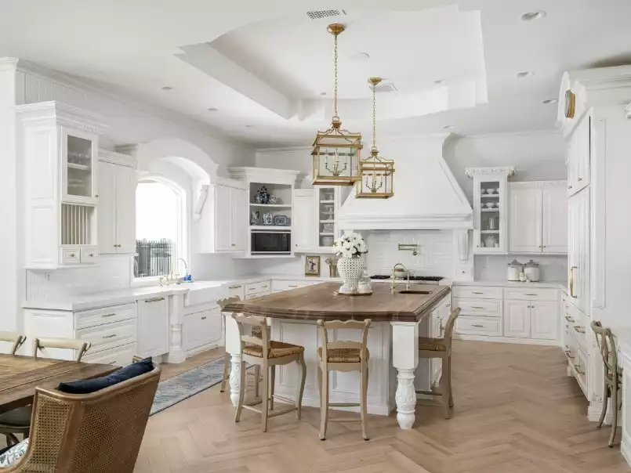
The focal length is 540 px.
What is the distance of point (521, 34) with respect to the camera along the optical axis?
4000mm

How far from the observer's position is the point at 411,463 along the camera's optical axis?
3.39 metres

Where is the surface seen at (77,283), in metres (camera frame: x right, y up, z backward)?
(-2.34, -0.47, -5.31)

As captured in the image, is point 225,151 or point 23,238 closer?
point 23,238

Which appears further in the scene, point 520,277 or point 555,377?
point 520,277

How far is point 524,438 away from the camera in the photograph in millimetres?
3834

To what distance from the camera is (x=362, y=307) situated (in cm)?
417

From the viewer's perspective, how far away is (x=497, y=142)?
782 cm

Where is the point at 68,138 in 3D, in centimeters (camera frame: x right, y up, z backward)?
(-216, 86, -471)

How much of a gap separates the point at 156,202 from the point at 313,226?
8.21 feet

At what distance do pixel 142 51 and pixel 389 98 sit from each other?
3403 mm

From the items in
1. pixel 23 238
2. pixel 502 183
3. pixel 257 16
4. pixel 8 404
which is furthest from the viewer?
pixel 502 183

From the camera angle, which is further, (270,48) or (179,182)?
(179,182)

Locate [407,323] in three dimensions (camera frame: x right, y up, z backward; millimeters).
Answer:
(678, -640, -3943)

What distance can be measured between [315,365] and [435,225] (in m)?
3.68

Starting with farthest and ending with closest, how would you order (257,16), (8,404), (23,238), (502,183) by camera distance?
(502,183), (23,238), (257,16), (8,404)

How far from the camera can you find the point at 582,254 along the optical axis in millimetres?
4605

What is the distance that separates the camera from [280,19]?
434 centimetres

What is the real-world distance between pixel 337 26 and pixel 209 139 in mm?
3685

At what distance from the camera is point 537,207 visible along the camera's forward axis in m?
7.34

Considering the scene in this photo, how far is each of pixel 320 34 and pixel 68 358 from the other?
3.53 metres

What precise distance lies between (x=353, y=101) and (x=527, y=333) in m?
3.85

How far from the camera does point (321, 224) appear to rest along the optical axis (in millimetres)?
8352
